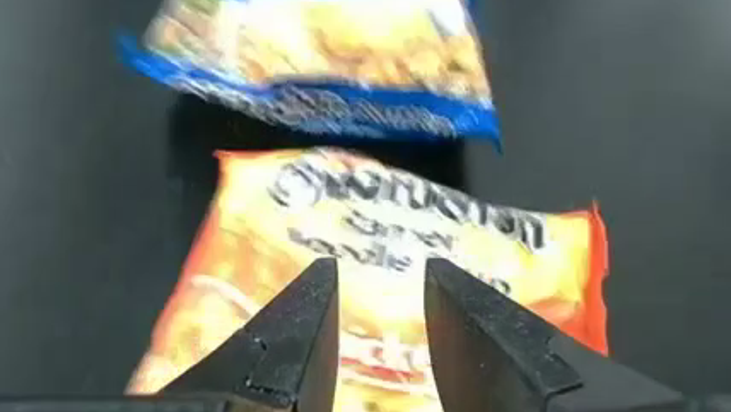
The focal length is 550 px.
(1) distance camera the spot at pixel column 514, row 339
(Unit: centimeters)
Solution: That's 7.3cm.
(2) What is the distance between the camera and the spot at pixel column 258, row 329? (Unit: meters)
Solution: The camera is 0.075m from the spot at pixel column 258, row 329.
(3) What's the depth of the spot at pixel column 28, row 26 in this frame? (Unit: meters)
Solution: The camera is 0.232m from the spot at pixel column 28, row 26.
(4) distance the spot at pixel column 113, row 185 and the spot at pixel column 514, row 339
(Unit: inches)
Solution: I get 6.7in.
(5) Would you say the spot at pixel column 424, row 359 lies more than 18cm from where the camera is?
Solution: No.
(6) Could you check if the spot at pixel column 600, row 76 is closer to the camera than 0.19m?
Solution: No.
